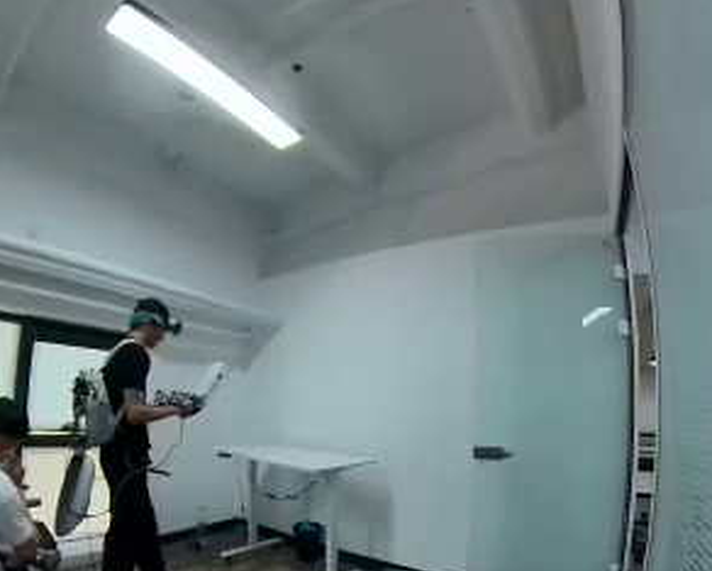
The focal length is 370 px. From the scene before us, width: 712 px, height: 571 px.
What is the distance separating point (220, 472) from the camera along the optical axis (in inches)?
116.91

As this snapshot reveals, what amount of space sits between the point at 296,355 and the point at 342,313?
55.2 centimetres

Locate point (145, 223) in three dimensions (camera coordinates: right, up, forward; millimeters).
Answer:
(-1616, 542, 2774)

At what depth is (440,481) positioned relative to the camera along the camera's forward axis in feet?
6.59

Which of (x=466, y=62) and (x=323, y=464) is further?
(x=466, y=62)

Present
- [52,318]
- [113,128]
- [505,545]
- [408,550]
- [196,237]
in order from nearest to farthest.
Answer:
[505,545], [408,550], [52,318], [113,128], [196,237]

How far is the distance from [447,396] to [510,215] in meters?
1.28

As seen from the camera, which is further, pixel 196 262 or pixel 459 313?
pixel 196 262

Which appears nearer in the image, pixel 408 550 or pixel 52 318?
pixel 408 550

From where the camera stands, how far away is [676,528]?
0.58 m

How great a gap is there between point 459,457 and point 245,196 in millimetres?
2985

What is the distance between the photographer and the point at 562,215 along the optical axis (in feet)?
7.30

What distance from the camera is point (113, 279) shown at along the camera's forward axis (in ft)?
7.17

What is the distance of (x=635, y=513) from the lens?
137.4 centimetres

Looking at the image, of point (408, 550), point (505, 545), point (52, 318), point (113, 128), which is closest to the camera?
point (505, 545)

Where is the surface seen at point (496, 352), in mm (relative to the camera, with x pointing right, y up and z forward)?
(811, -362, 2025)

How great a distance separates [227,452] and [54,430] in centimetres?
137.8

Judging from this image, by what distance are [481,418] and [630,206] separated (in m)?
1.41

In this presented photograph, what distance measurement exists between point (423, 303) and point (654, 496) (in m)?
1.84

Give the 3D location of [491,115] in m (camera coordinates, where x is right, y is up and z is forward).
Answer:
(0.971, 1.304, 2.698)

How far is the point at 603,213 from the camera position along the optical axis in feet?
6.82

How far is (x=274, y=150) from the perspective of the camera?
307.7 centimetres

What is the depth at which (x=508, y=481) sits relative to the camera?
5.636 feet
